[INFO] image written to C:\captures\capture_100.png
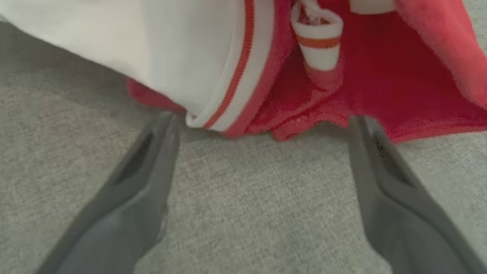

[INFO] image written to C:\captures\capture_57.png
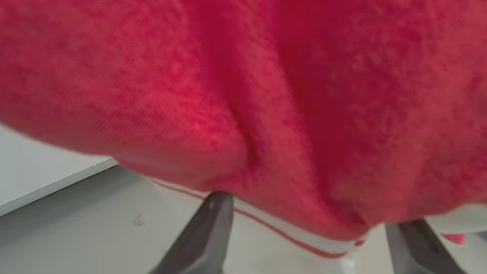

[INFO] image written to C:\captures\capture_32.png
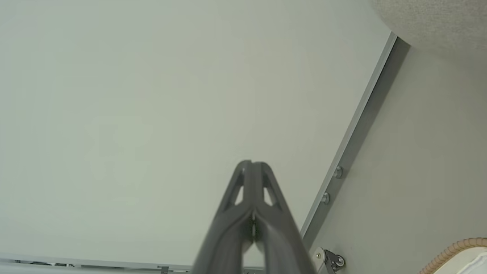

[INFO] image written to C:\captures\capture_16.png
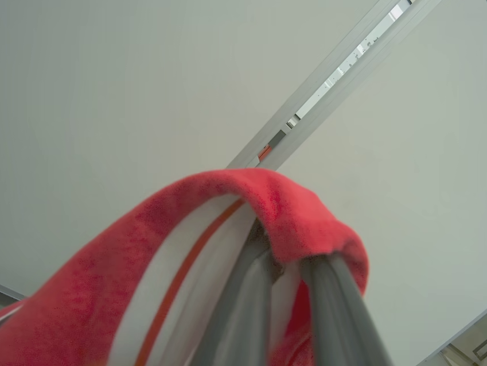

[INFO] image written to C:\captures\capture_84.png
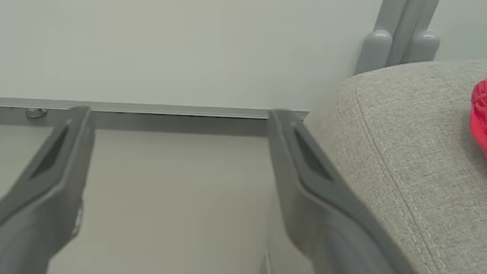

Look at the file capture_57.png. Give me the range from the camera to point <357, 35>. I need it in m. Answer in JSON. {"estimate_m": 0.064}
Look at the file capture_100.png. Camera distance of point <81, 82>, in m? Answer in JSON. {"estimate_m": 0.157}
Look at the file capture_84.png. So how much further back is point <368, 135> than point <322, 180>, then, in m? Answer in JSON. {"estimate_m": 0.255}
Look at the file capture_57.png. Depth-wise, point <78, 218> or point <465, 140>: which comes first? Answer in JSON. {"estimate": "point <465, 140>"}
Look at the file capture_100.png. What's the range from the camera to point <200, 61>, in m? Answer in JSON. {"estimate_m": 0.132}
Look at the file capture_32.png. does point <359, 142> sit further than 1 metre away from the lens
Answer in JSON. {"estimate": false}
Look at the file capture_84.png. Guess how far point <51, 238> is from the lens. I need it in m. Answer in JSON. {"estimate_m": 0.080}
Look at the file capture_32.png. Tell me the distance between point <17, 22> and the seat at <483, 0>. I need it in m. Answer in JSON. {"estimate_m": 0.675}
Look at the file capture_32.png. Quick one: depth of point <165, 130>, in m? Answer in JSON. {"estimate_m": 0.650}
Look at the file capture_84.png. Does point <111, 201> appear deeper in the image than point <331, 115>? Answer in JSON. {"estimate": true}
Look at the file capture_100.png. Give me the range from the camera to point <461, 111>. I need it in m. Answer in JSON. {"estimate_m": 0.151}
